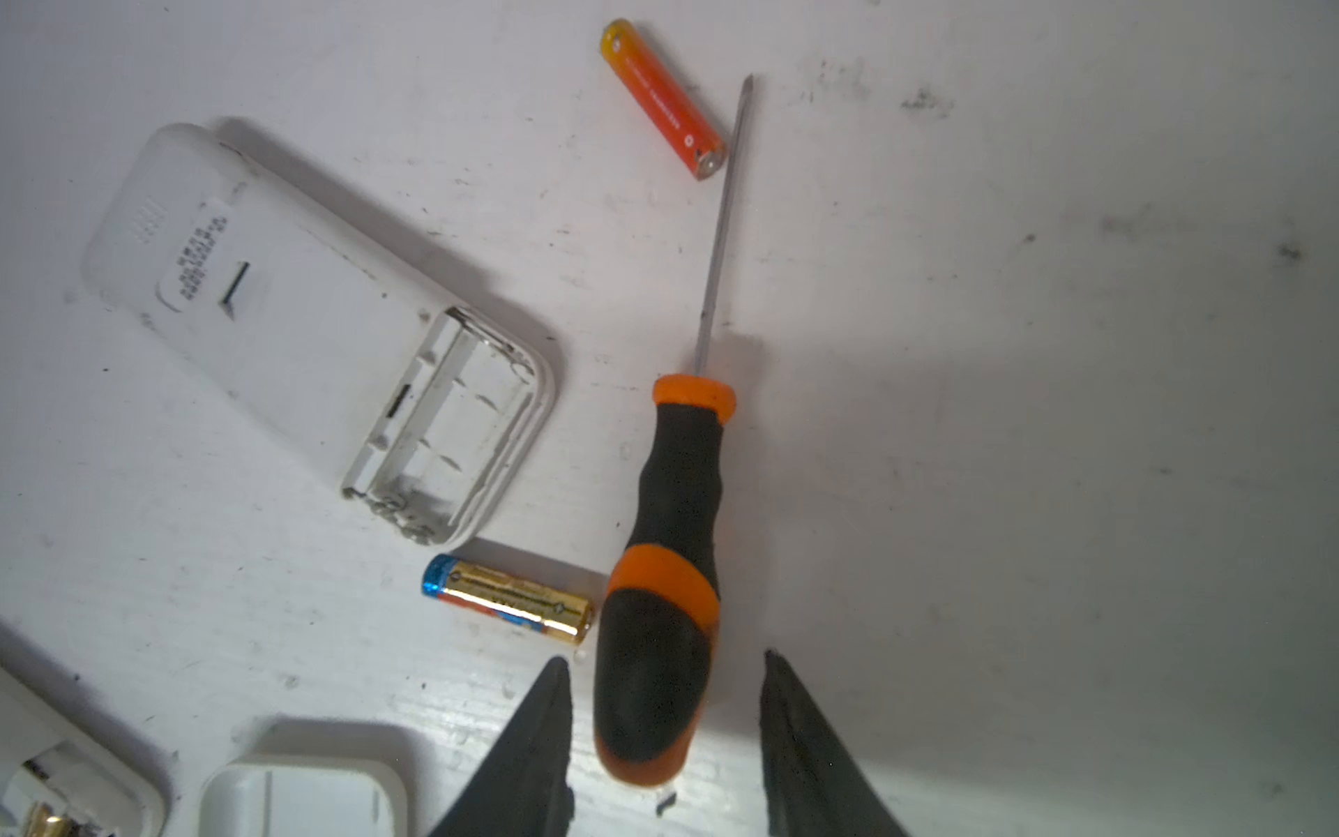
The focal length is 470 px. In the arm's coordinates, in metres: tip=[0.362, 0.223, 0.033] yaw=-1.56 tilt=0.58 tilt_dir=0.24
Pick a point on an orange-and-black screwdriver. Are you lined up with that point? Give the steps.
Orange-and-black screwdriver: at (662, 602)
Spot straight below the gripper: (662, 679)
Offset right in the image ≈ 0.000 m
Offset up in the image ≈ 0.014 m
Image right, in the arm's axes = (cos(yaw), sin(yaw)) = (cos(-1.56), sin(-1.56)) = (0.011, -1.000)
Image up, in the arm's axes = (-sin(yaw), cos(yaw)) = (1.000, 0.011)
Move = offset right · image right + offset up · image up = 0.000 · (0.011, -1.000) + 0.014 · (1.000, 0.011) = (0.014, 0.000) m
New position = tip + move = (0.362, 0.223) + (0.014, 0.000) = (0.376, 0.223) m
Distance to move = √(0.014² + 0.000²) = 0.014 m
Lined up (within 0.02 m)? 0.014 < 0.02, so yes
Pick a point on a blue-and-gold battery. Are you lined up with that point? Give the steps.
Blue-and-gold battery: at (532, 605)
Spot straight below the gripper: (662, 679)
Offset right in the image ≈ -0.033 m
Offset up in the image ≈ 0.008 m
Image right, in the arm's axes = (cos(yaw), sin(yaw)) = (cos(-1.56), sin(-1.56)) = (0.011, -1.000)
Image up, in the arm's axes = (-sin(yaw), cos(yaw)) = (1.000, 0.011)
Move = offset right · image right + offset up · image up = -0.033 · (0.011, -1.000) + 0.008 · (1.000, 0.011) = (0.008, 0.033) m
New position = tip + move = (0.362, 0.223) + (0.008, 0.033) = (0.370, 0.256) m
Distance to move = √(0.008² + 0.033²) = 0.034 m
Lined up (within 0.02 m)? 0.034 ≥ 0.02, so no
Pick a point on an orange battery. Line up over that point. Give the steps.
Orange battery: at (625, 50)
Spot straight below the gripper: (662, 679)
Offset right in the image ≈ -0.011 m
Offset up in the image ≈ 0.136 m
Image right, in the arm's axes = (cos(yaw), sin(yaw)) = (cos(-1.56), sin(-1.56)) = (0.011, -1.000)
Image up, in the arm's axes = (-sin(yaw), cos(yaw)) = (1.000, 0.011)
Move = offset right · image right + offset up · image up = -0.011 · (0.011, -1.000) + 0.136 · (1.000, 0.011) = (0.136, 0.012) m
New position = tip + move = (0.362, 0.223) + (0.136, 0.012) = (0.498, 0.235) m
Distance to move = √(0.136² + 0.012²) = 0.137 m
Already lined up (within 0.02 m)? 0.137 ≥ 0.02, so no
